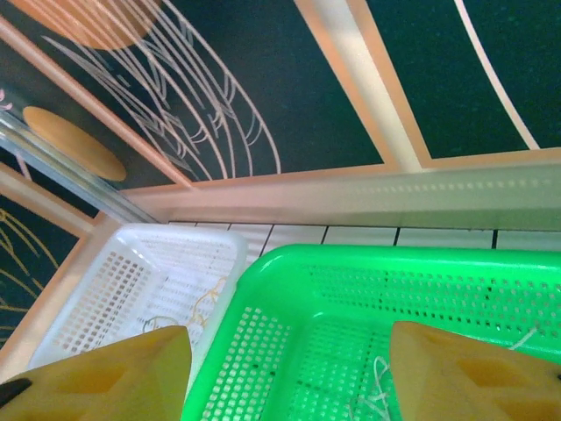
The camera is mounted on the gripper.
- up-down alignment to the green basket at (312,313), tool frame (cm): 20.3 down
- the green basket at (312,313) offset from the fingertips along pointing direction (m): 0.233
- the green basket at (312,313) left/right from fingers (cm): 3.4 right
